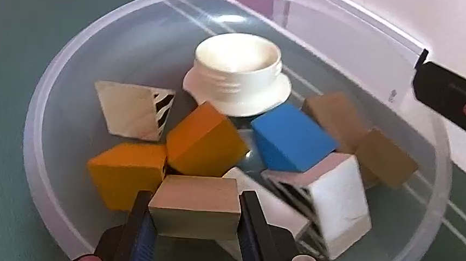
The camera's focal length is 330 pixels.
**Seen from the wrist camera, is moving the blue block near <289, 139> toward the tan wooden block near <187, 207> a move to the right or to the left?**
left

**The tan wooden block near <187, 207> is the target. Does the blue block near <289, 139> need to go farther from the camera or closer to it to reach it? Answer with one word.**
closer

**Does the tan wooden block near <187, 207> measure less than 7 cm in width?**
yes

**The tan wooden block near <187, 207> won't move. To reach it, does the blue block near <289, 139> go up or down in the image?**
down

